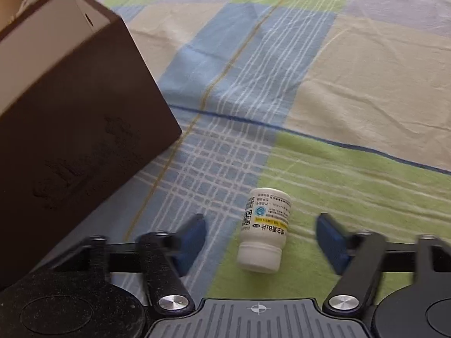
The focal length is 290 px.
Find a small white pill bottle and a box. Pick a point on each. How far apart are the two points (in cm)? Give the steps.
Small white pill bottle: pixel (269, 207), depth ≈ 16.6 cm
Box: pixel (59, 111), depth ≈ 14.7 cm
Gap across the image ≈ 14.1 cm
Depth gap = 16.6 − 14.7 = 1.9 cm
Straight-line distance = √(gap across the image² + depth gap²) = √(14.1² + 1.9²) = 14.2 cm
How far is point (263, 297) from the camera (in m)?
0.161
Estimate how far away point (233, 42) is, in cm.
29.9
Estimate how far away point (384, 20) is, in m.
0.282
